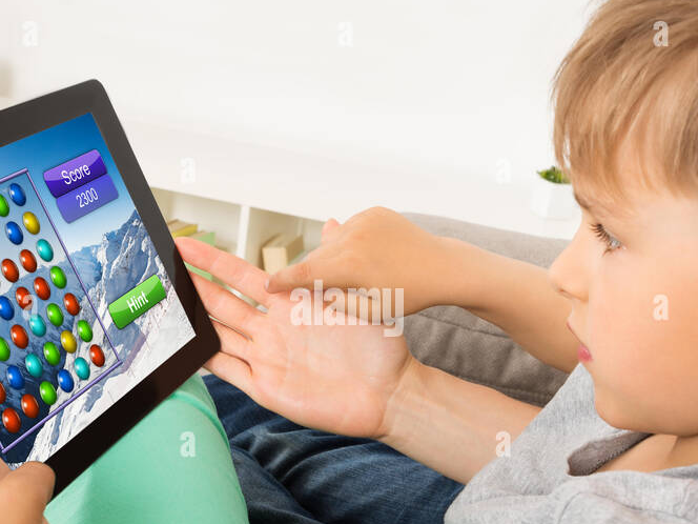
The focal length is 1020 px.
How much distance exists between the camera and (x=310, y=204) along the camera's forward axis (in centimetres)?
210

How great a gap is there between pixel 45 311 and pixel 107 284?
74 millimetres

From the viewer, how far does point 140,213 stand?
0.87 metres

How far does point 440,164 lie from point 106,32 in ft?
2.92

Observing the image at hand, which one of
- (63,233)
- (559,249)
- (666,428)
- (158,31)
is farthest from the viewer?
(158,31)

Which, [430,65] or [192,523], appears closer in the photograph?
[192,523]

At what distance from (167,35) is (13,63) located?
44 cm

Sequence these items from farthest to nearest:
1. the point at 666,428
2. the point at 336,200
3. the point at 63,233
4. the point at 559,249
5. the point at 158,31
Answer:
the point at 158,31, the point at 336,200, the point at 559,249, the point at 63,233, the point at 666,428

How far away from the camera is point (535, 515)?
25.1 inches

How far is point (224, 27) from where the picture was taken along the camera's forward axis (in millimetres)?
2485

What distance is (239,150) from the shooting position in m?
2.40

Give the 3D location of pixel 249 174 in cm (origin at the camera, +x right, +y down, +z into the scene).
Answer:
(-21, -19, 222)

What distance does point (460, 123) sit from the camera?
2368mm

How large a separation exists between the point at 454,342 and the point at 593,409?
15.1 inches

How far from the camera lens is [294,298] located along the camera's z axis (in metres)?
0.98

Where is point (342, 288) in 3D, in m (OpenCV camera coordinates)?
(-0.01, 0.03, 0.98)

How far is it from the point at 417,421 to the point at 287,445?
14 centimetres

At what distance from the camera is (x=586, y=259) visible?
0.69 meters

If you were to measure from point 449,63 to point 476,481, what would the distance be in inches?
66.2

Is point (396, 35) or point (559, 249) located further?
point (396, 35)

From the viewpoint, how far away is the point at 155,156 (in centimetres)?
224

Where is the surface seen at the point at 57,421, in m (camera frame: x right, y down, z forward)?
(-0.21, 0.11, 0.72)

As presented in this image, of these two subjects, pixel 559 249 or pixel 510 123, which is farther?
pixel 510 123
